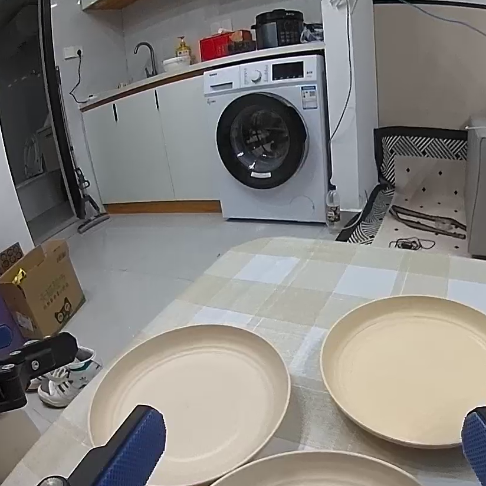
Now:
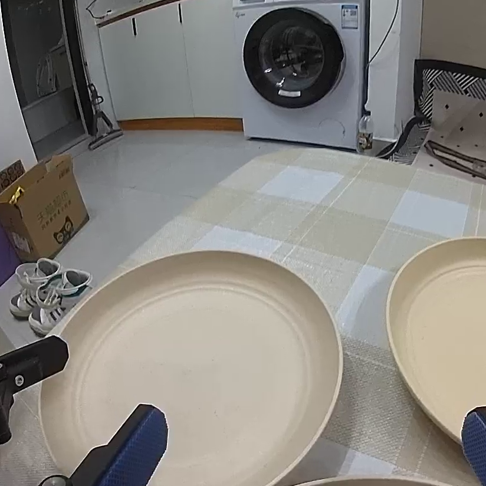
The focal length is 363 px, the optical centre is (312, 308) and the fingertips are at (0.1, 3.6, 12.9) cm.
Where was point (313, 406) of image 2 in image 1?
[274, 418]
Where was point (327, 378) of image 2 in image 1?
[280, 401]
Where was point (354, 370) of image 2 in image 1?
[302, 396]
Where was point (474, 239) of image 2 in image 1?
[394, 298]
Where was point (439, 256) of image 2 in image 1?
[364, 313]
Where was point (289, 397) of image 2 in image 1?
[259, 414]
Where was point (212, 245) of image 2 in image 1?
[201, 321]
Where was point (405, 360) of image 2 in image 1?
[335, 387]
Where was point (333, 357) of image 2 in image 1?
[284, 387]
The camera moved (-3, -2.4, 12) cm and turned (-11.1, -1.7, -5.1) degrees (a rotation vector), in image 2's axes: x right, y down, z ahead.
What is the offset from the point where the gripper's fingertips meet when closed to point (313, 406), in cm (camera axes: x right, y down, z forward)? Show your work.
Same point in image 1: (274, 418)
Lens distortion: small
Corrected for the turn = (274, 418) rotated by (11.1, 1.7, 5.1) degrees = (280, 341)
Disparity in y = 341 − 406 = -65 px
Pixels from centre = 341 − 308 = 33 px
Depth = (focal length × move down − pixels from centre × move ahead) ÷ disparity = (363 × (-2.4) − 33 × 12) ÷ (-65) = (-871.2 − 396) ÷ (-65) = -1267.2 ÷ (-65) = 19.5 cm
Right of the camera = (x − centre x) × depth ÷ focal length = (313 − 312) × 19.5 ÷ 363 = 0.1 cm
Down from the camera = (y − centre y) × depth ÷ focal length = (406 − 308) × 19.5 ÷ 363 = 5.3 cm
Offset = (right, down, depth) − fingertips = (0.1, 5.3, 19.5) − (0.1, 3.6, 12.9) = (0.0, 1.7, 6.6) cm
Between the fingers? no
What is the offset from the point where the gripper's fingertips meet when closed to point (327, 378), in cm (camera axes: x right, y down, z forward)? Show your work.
Same point in image 1: (280, 401)
Lens distortion: small
Corrected for the turn = (280, 401) rotated by (11.1, 1.7, 5.1) degrees = (287, 326)
Disparity in y = 326 − 378 = -52 px
Pixels from centre = 326 − 308 = 18 px
Depth = (focal length × move down − pixels from centre × move ahead) ÷ disparity = (363 × (-2.4) − 18 × 12) ÷ (-52) = (-871.2 − 216) ÷ (-52) = -1087.2 ÷ (-52) = 20.9 cm
Right of the camera = (x − centre x) × depth ÷ focal length = (327 − 312) × 20.9 ÷ 363 = 0.9 cm
Down from the camera = (y − centre y) × depth ÷ focal length = (378 − 308) × 20.9 ÷ 363 = 4.0 cm
Offset = (right, down, depth) − fingertips = (0.9, 4.0, 20.9) − (0.1, 3.6, 12.9) = (0.8, 0.4, 8.0) cm
Between the fingers? no
